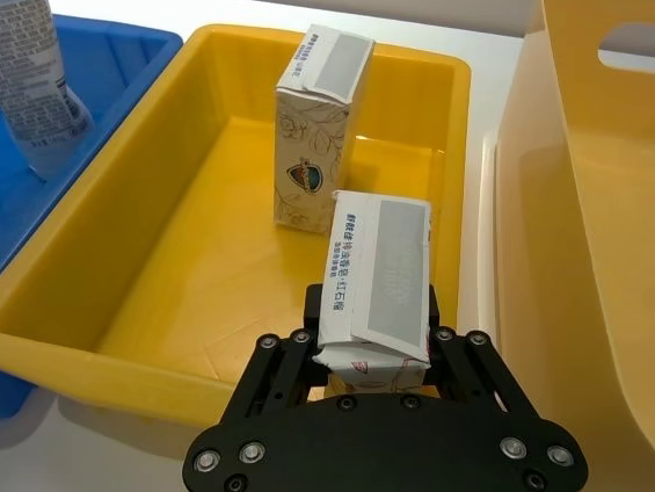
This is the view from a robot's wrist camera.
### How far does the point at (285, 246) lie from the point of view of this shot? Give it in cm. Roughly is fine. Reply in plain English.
The point at (285, 246) sits 26 cm from the camera.

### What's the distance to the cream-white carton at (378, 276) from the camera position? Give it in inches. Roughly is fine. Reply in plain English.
Along the camera's viewing axis, the cream-white carton at (378, 276) is 6 in out.

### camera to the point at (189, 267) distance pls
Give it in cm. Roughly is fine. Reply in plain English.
The point at (189, 267) has a depth from the camera of 26 cm.

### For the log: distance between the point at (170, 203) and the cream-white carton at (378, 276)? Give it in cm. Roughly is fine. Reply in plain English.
The distance from the point at (170, 203) to the cream-white carton at (378, 276) is 17 cm.

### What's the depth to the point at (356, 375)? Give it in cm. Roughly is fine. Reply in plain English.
From where the picture was taken, the point at (356, 375) is about 15 cm away.

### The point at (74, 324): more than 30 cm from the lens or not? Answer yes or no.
No.

